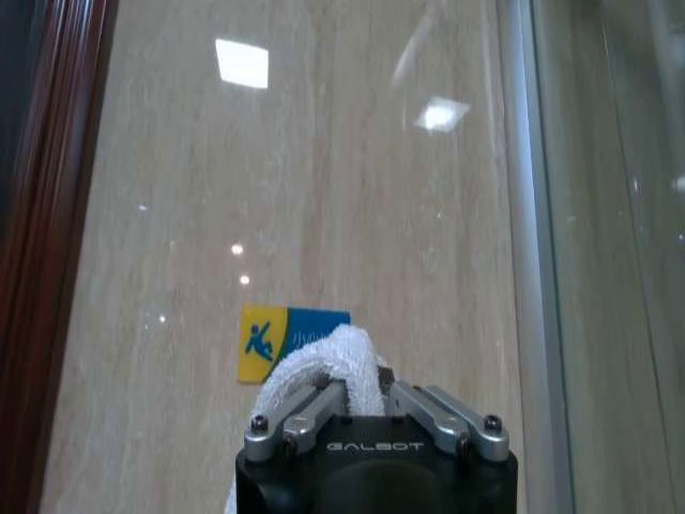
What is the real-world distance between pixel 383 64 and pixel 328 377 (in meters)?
0.40

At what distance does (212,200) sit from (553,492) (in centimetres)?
47.8

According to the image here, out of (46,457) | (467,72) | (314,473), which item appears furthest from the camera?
(467,72)

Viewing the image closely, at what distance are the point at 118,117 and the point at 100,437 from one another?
25.1cm

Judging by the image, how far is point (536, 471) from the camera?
1.393ft

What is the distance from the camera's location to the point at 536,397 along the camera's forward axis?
0.44 m

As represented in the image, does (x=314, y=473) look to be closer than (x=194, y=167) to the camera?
Yes

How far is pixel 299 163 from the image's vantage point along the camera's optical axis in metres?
0.44

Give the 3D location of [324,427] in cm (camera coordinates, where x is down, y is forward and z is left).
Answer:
(5.1, 14.4, 1.0)

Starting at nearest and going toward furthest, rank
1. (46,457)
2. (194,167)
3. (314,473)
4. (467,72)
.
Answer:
(314,473)
(46,457)
(194,167)
(467,72)

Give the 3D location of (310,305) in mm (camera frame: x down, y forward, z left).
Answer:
(38, 409, 43)

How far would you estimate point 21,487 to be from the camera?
0.987 feet

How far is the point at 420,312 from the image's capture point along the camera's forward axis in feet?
1.45

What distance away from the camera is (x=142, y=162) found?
386mm

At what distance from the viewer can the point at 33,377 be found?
31.1 centimetres

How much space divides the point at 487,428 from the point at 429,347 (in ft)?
1.00

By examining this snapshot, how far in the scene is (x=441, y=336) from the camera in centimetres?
44.1

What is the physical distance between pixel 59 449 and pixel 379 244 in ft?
1.20

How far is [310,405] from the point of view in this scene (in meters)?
0.15

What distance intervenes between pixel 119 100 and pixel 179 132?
63 mm

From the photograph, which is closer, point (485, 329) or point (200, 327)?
point (200, 327)

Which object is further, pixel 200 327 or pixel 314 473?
pixel 200 327

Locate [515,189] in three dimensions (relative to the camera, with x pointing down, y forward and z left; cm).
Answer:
(-8.1, 50.6, -24.3)
